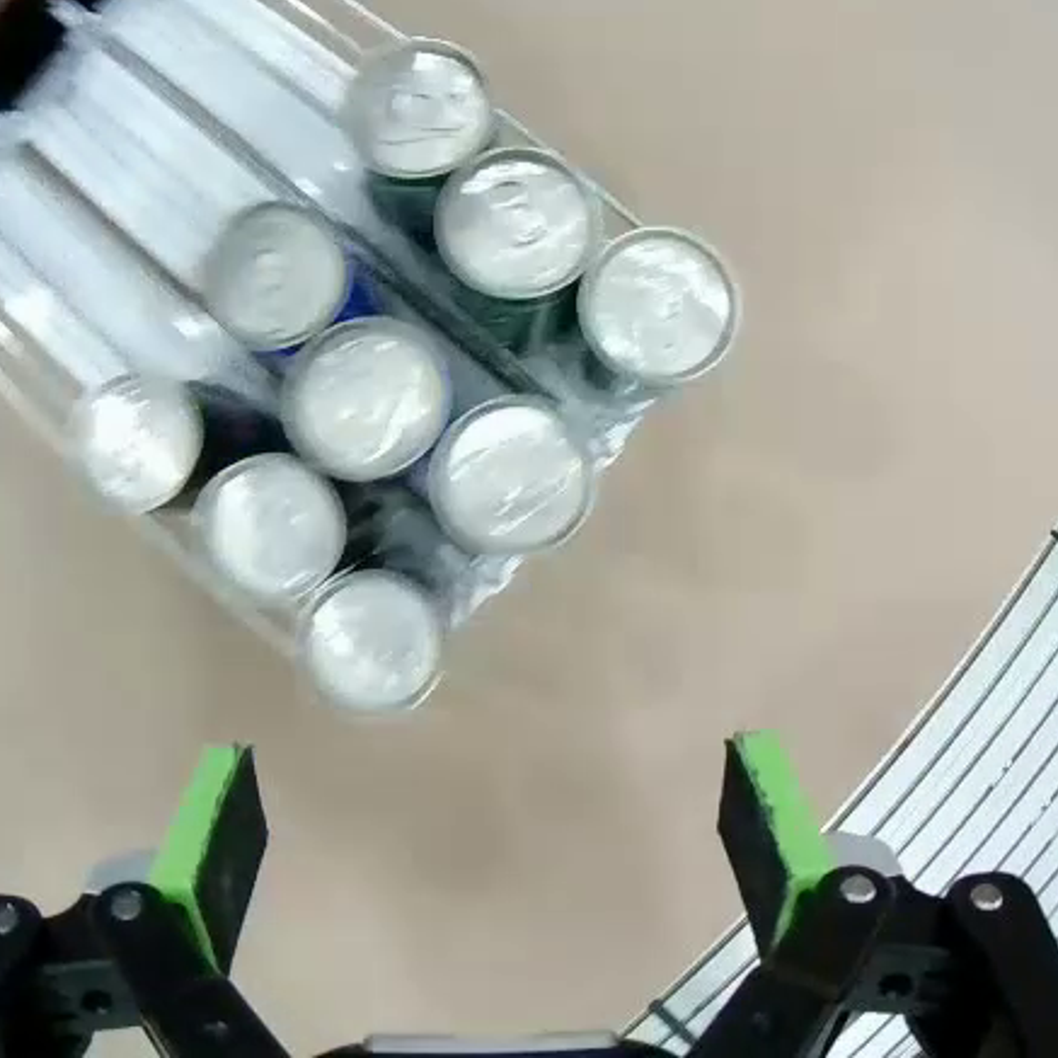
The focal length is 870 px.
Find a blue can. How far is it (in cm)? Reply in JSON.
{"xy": [282, 282], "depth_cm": 27.6}
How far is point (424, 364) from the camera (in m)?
0.274
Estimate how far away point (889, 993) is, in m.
0.088
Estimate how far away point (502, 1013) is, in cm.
42.6
